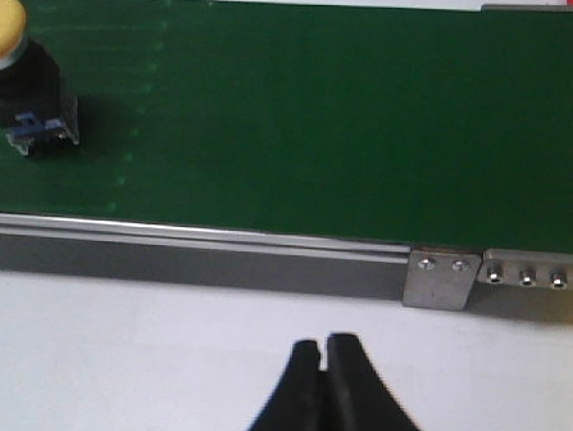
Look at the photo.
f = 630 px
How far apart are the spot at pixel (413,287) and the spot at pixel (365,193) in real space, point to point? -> 59 millimetres.
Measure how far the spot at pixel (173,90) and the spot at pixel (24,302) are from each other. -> 149 millimetres.
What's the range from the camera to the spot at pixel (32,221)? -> 317 millimetres.
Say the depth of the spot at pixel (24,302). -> 371 millimetres.
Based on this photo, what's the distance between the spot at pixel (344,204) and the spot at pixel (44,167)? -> 153 millimetres.
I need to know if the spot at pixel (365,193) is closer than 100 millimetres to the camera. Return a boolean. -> False
